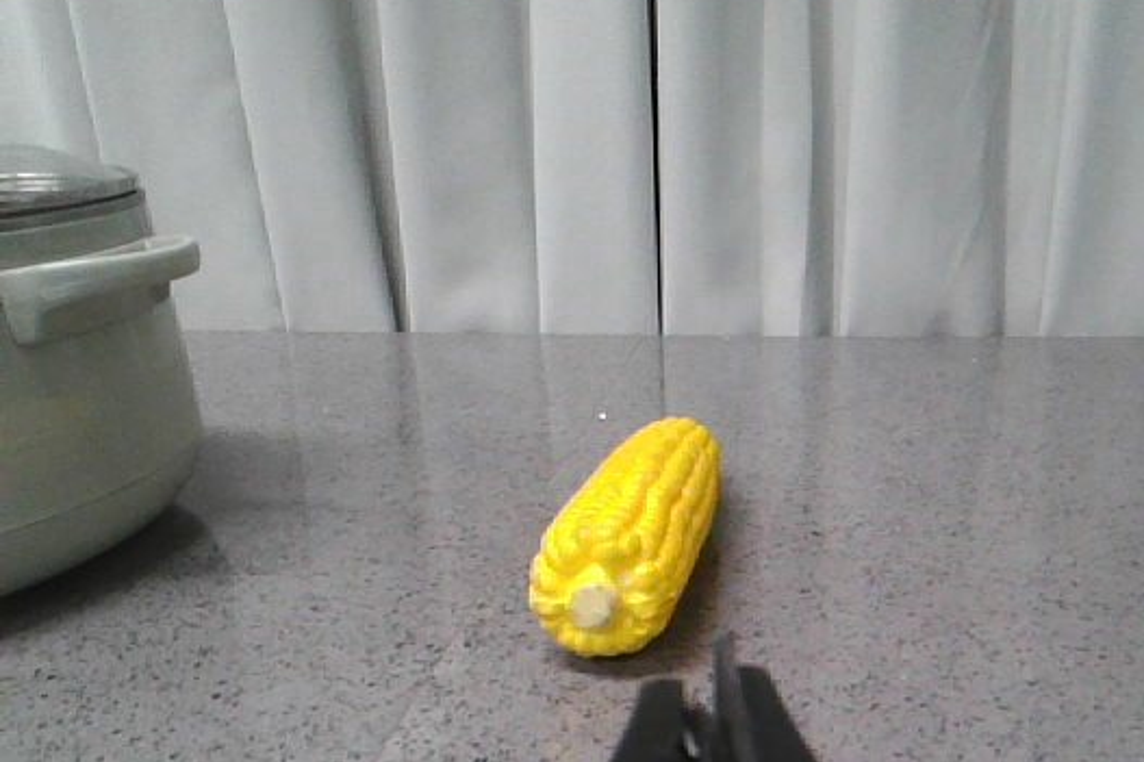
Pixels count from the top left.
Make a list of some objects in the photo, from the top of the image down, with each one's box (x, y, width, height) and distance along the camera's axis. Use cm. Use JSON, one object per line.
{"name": "gray pot with lid", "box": [0, 145, 202, 450], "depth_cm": 38.6}
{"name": "yellow corn cob", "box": [530, 417, 191, 239], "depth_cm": 32.3}

